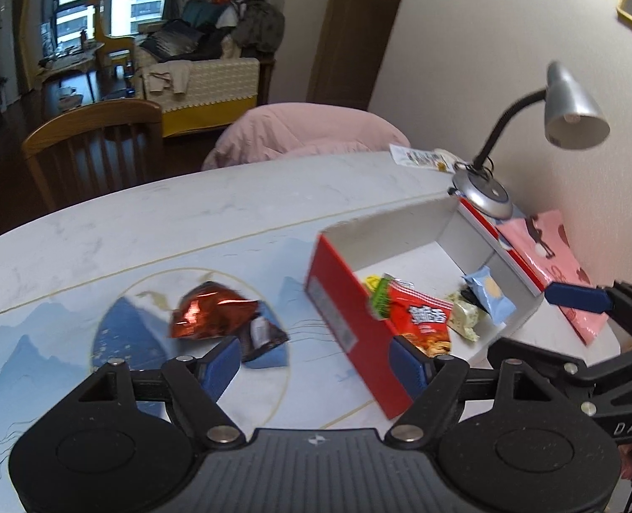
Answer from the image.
**Question:** distance from camera to the spot at (334, 295)? [metres] Round it. Return JSON.
**Answer:** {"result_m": 0.4}

**Question:** distance from camera to the spot at (365, 14)? [metres] Round it. Return JSON.
**Answer:** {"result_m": 1.8}

**Question:** distance from camera to the spot at (326, 50)? [metres] Round it. Return JSON.
**Answer:** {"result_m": 1.9}

**Question:** distance from camera to the spot at (549, 356)? [metres] Round it. Return JSON.
**Answer:** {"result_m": 0.1}

**Question:** distance from camera to the spot at (202, 90)? [metres] Round it. Return JSON.
**Answer:** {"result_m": 1.6}

**Question:** distance from camera to the spot at (91, 86)? [metres] Round it. Return JSON.
**Answer:** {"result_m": 2.2}

**Question:** Depth of the spot at (317, 39) from the viewer? [metres] Round it. Return JSON.
**Answer:** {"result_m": 1.8}

**Question:** Please give distance of the spot at (202, 90) from the spot at (91, 86). [metres] Round it. Return JSON.
**Answer:** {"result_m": 1.9}

